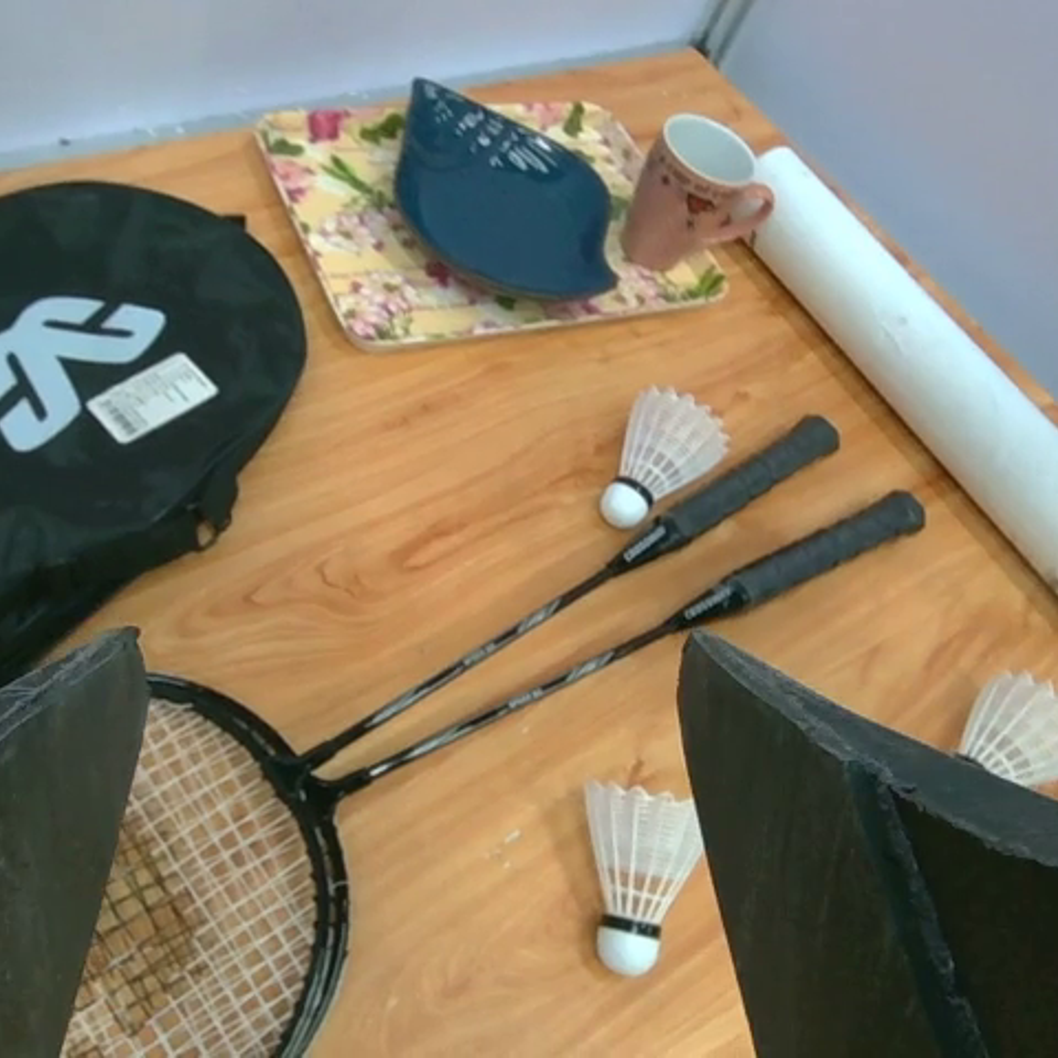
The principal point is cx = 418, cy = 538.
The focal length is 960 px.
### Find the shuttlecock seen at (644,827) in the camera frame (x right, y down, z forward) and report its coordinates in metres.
[0.098, 0.125, 0.410]

